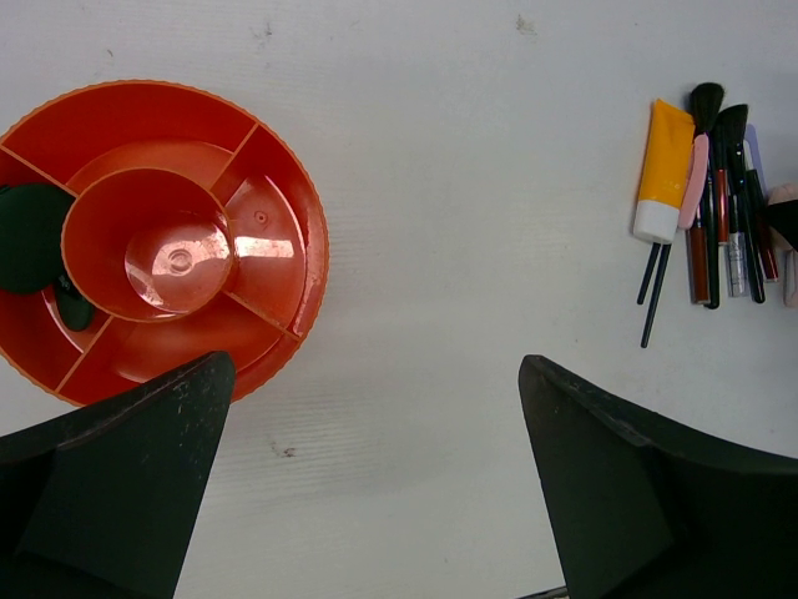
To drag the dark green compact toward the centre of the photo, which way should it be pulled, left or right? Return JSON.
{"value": "right"}

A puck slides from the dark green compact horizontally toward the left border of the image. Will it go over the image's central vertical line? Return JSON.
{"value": "no"}

